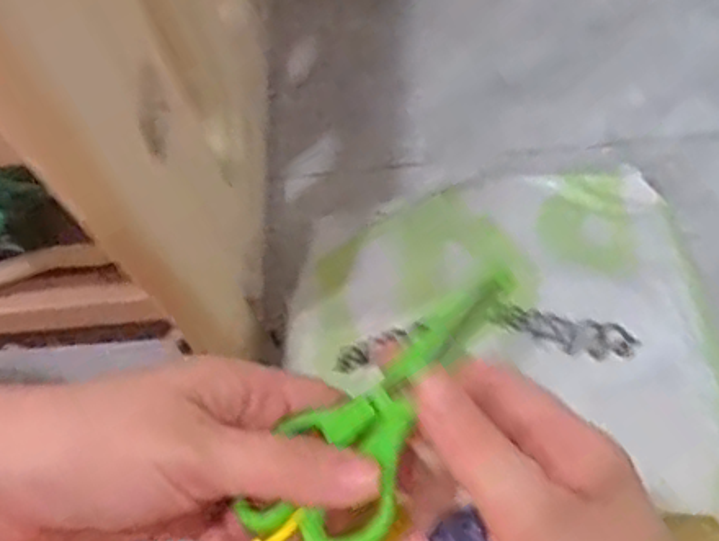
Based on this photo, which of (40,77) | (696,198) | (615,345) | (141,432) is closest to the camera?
(141,432)

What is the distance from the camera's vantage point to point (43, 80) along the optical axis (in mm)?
354

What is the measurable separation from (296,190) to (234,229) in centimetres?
12.2

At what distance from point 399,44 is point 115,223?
33.0cm

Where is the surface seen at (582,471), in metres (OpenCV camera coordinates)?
(0.069, 0.062, 0.289)

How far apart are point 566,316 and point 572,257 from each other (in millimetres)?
45

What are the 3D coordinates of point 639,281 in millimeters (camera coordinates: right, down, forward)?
(152, 6, 508)

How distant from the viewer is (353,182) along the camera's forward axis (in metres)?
0.645

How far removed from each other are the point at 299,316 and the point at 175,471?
0.250 meters

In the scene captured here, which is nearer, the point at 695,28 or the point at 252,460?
the point at 252,460

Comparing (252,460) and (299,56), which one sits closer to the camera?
(252,460)

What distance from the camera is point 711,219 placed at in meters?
0.622

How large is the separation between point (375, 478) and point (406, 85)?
0.428m

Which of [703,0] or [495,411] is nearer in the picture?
[495,411]

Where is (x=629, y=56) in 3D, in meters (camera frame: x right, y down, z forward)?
(0.194, -0.154, 0.670)

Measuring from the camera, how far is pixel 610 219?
0.536 m

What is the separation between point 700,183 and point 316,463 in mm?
437

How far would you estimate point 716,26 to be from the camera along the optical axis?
0.676m

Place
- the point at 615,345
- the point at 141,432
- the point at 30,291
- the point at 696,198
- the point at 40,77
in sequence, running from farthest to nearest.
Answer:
the point at 696,198 > the point at 30,291 > the point at 615,345 > the point at 40,77 > the point at 141,432

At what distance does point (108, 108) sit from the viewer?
0.383 metres

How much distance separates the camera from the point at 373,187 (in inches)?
25.43

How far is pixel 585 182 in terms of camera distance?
1.839 ft

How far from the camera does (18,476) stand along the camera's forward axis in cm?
27.4
